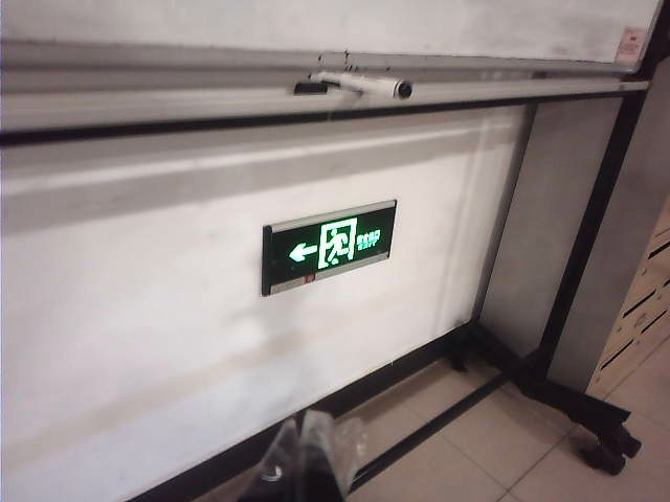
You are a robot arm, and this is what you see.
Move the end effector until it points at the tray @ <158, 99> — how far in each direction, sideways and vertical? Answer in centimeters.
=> 12.7 cm to the left, 0.9 cm up
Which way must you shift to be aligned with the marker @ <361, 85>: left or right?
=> Right
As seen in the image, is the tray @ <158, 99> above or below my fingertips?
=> Above
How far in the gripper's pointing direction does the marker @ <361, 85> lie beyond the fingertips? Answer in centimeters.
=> 40.7 cm
